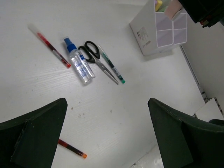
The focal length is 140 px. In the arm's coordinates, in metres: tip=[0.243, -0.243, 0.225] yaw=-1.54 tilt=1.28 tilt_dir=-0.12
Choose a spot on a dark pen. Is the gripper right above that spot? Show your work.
Dark pen: pixel (112, 64)
Spot straight below the gripper: (69, 120)
Error right in the image ≈ 0.107 m
Error up in the image ≈ 0.172 m
Image right, in the arm's axes = (cos(yaw), sin(yaw)) = (cos(-1.54), sin(-1.54)) = (0.031, -1.000)
Image up, in the arm's axes = (-sin(yaw), cos(yaw)) = (1.000, 0.031)
Move = error right * image right + error up * image up = 0.107 * (0.031, -1.000) + 0.172 * (1.000, 0.031) = (0.175, -0.102) m
Target = tip + move = (0.243, -0.243) + (0.175, -0.102) = (0.418, -0.345) m
Length of the move = sqrt(0.175^2 + (-0.102)^2) = 0.203 m
Lined up (within 0.02 m)? 0.203 >= 0.02, so no
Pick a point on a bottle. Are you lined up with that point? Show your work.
Bottle: pixel (79, 63)
Spot straight below the gripper: (69, 120)
Error right in the image ≈ 0.003 m
Error up in the image ≈ 0.142 m
Image right, in the arm's axes = (cos(yaw), sin(yaw)) = (cos(-1.54), sin(-1.54)) = (0.031, -1.000)
Image up, in the arm's axes = (-sin(yaw), cos(yaw)) = (1.000, 0.031)
Move = error right * image right + error up * image up = 0.003 * (0.031, -1.000) + 0.142 * (1.000, 0.031) = (0.142, 0.001) m
Target = tip + move = (0.243, -0.243) + (0.142, 0.001) = (0.385, -0.242) m
Length of the move = sqrt(0.142^2 + 0.001^2) = 0.142 m
Lined up (within 0.02 m)? 0.142 >= 0.02, so no
